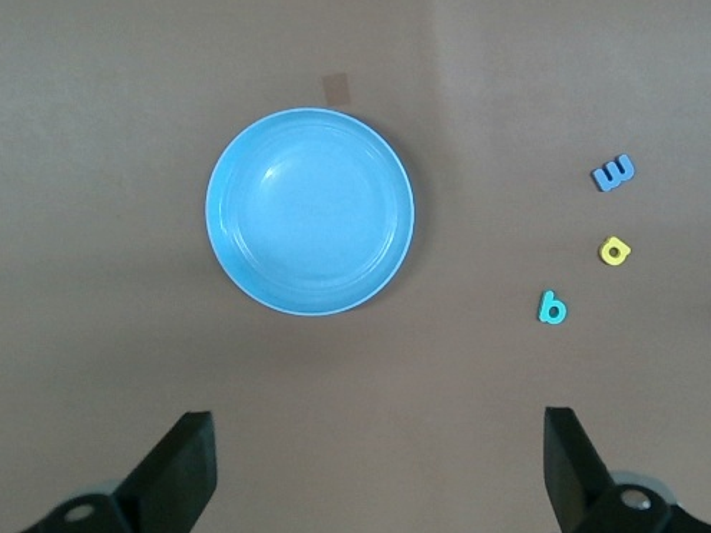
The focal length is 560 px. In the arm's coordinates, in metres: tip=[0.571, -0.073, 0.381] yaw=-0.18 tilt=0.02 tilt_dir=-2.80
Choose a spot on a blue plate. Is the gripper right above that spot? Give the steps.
Blue plate: pixel (308, 197)
Spot straight below the gripper: (415, 233)
Gap right in the picture ≈ -0.103 m
Gap up in the picture ≈ 0.038 m
Picture right, in the arm's axes = (cos(yaw), sin(yaw)) = (cos(-0.18), sin(-0.18)) = (0.984, -0.179)
Picture up, in the arm's axes = (-sin(yaw), cos(yaw)) = (0.179, 0.984)
Move = gap right * picture right + gap up * picture up = -0.103 * (0.984, -0.179) + 0.038 * (0.179, 0.984) = (-0.095, 0.056) m
Target = tip + move = (0.571, -0.073) + (-0.095, 0.056) = (0.476, -0.017) m
Length of the move = sqrt((-0.095)^2 + 0.056^2) = 0.110 m
Lined up (within 0.02 m)? 0.110 >= 0.02, so no
